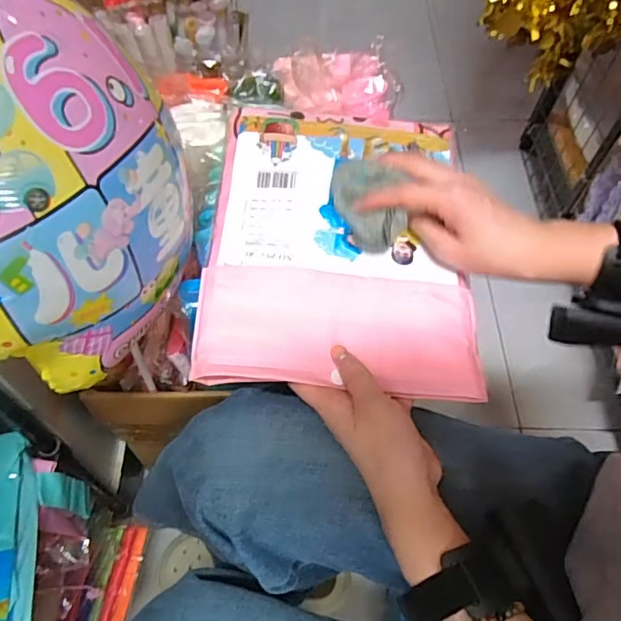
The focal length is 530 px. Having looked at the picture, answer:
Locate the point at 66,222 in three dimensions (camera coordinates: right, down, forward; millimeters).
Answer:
(-133, -48, 280)

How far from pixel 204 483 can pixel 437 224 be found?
25.7cm

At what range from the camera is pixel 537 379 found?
99.0 cm

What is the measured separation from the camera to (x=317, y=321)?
39.1 centimetres

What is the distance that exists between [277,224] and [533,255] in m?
0.191

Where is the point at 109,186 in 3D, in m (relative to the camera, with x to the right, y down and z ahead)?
(-0.116, -0.071, 0.299)

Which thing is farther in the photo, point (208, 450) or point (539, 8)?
point (539, 8)

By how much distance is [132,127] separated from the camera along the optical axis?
12.46 inches

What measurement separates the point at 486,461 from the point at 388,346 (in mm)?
109

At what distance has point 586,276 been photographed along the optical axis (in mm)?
392

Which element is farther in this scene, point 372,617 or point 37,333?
point 372,617

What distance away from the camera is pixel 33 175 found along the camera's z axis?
26.7 centimetres

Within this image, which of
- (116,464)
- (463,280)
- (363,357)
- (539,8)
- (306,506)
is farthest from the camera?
(539,8)

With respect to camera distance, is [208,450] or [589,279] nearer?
[208,450]

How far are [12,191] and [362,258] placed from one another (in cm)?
25.5

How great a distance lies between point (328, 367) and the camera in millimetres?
375

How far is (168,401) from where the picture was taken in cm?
55.0

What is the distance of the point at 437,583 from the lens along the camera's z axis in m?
0.293

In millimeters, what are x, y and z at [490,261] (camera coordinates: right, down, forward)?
(133, -35, 409)

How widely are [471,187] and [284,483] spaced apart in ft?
0.830

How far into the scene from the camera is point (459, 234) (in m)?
0.411

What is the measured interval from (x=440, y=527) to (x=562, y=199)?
39.29 inches

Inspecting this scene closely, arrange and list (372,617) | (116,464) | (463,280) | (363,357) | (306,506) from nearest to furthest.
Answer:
(306,506), (363,357), (463,280), (372,617), (116,464)
